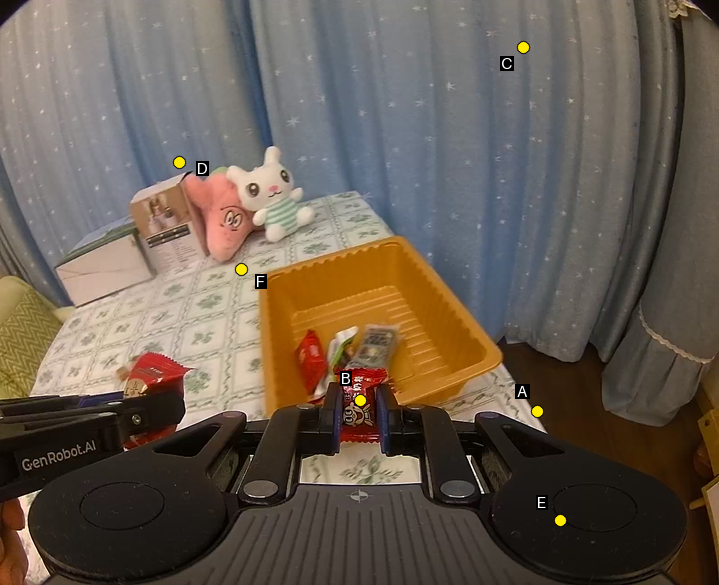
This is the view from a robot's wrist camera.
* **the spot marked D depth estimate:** 82.7cm
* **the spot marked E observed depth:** 4.3cm
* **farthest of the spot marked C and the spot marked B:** the spot marked C
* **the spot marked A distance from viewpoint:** 108.5cm
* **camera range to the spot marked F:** 61.4cm
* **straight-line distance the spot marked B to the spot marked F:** 54.4cm
